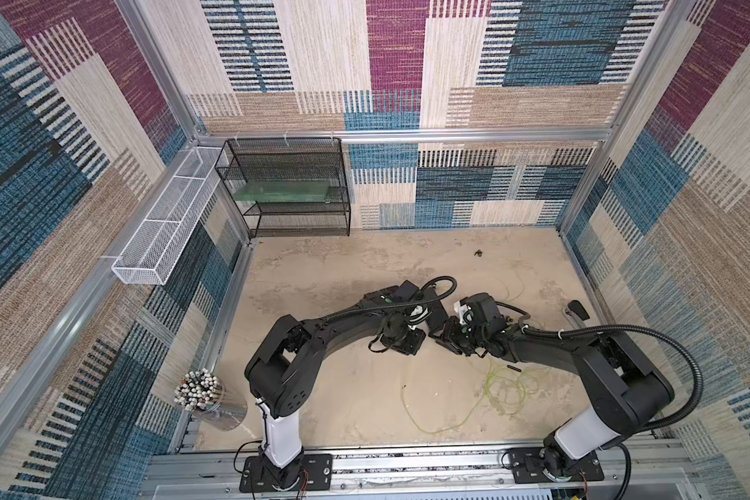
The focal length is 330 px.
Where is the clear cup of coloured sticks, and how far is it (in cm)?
(200, 392), 68.3 cm
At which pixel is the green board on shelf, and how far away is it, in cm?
(244, 191), 103.1 cm
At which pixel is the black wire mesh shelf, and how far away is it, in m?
(288, 187), 1.083 m
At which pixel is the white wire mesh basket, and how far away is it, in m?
(178, 221), 0.727 m
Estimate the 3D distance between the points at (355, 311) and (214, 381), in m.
0.359
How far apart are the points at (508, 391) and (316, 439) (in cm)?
50.0
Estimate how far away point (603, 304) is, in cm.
105.5
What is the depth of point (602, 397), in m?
0.474
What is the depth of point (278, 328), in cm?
51.4
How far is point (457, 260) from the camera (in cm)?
115.5
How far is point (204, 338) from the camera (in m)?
0.999
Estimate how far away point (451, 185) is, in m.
1.129
